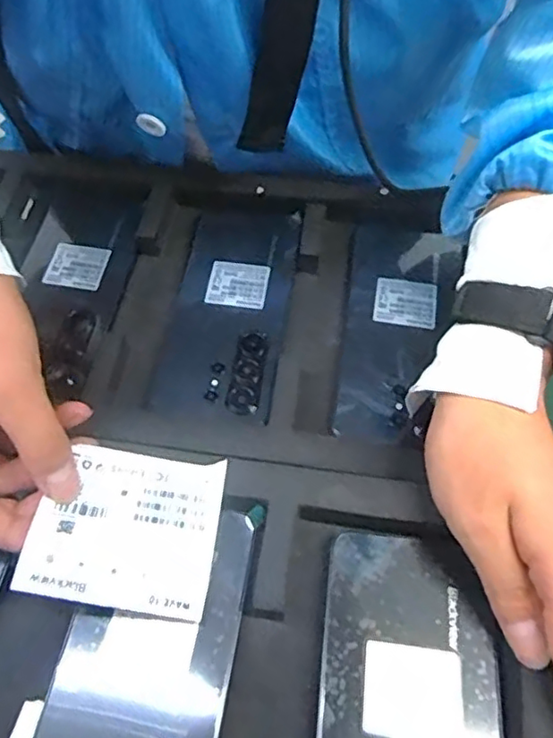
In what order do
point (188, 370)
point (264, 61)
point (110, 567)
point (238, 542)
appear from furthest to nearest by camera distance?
point (188, 370), point (264, 61), point (238, 542), point (110, 567)

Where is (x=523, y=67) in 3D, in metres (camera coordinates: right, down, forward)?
(0.123, -0.150, 0.301)

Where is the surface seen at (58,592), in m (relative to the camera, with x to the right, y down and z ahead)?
(-0.094, 0.097, 0.266)

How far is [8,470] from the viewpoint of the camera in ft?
0.97

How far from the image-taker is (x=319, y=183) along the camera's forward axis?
447 millimetres

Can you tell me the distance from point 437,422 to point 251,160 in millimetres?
247

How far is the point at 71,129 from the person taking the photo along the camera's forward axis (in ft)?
1.46

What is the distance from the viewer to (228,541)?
30.6 centimetres

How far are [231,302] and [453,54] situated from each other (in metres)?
0.22

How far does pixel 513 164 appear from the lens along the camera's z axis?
0.963 feet

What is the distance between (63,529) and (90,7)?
29.4 cm

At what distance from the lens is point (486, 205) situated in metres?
0.32

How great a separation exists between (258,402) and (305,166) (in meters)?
0.19

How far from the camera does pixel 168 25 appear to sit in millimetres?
341

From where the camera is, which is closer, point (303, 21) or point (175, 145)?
point (303, 21)

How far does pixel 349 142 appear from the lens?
43.7cm

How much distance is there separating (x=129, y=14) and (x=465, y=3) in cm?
20.9

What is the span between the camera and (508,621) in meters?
0.27

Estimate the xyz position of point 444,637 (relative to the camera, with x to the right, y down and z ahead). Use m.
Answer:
(0.076, 0.122, 0.282)

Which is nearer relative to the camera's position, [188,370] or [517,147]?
[517,147]

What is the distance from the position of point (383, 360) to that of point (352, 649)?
177mm

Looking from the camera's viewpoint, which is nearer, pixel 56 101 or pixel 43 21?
pixel 43 21

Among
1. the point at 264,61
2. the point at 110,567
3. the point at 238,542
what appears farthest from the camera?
the point at 264,61
